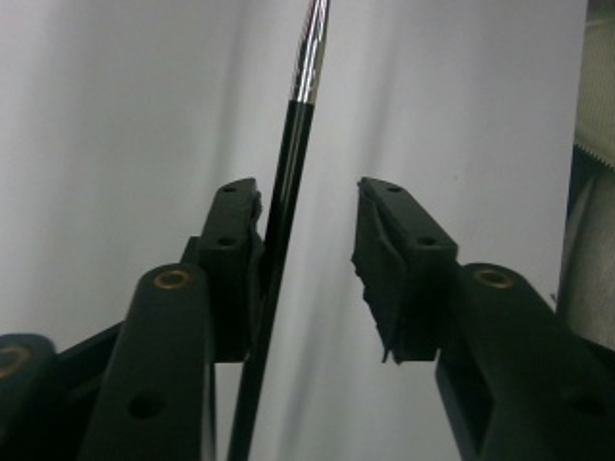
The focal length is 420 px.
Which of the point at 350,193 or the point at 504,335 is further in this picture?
the point at 350,193

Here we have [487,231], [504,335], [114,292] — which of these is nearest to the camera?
[504,335]

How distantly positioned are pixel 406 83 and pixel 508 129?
0.149ft

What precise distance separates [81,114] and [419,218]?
5.18 inches

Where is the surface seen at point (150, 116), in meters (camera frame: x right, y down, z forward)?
(-0.060, -0.044, 0.155)

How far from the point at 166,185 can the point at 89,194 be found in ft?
0.093

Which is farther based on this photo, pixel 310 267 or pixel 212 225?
pixel 310 267

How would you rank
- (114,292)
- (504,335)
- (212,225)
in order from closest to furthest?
(504,335), (212,225), (114,292)

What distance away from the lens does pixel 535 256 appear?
16.9cm

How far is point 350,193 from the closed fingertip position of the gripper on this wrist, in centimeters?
5.5

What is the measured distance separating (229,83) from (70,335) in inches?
4.35

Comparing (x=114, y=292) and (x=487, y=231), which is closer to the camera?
(x=114, y=292)

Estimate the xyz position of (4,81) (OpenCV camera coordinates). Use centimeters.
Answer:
(-11.5, -5.6, 14.9)

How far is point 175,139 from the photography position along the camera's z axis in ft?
0.510

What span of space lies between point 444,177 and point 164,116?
11.2cm

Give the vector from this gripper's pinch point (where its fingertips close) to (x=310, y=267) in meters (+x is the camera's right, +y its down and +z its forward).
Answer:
(-0.001, 0.012, 0.045)

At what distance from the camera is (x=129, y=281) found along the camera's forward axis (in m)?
0.147

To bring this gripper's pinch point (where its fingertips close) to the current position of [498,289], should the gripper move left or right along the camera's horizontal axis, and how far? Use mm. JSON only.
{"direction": "right", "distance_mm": 31}

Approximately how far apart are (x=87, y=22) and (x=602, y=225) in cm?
26.7

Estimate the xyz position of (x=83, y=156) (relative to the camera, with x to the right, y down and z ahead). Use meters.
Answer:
(-0.084, -0.028, 0.150)

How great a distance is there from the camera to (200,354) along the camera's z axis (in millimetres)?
59

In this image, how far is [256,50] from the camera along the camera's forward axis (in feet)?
0.538

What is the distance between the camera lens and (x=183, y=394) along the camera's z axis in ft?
0.172

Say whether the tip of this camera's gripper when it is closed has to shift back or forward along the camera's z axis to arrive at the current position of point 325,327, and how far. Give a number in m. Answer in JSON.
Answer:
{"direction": "forward", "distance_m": 0.043}

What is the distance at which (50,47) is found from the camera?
15.3 centimetres

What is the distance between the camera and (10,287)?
0.141 meters

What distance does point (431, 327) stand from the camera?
87 millimetres
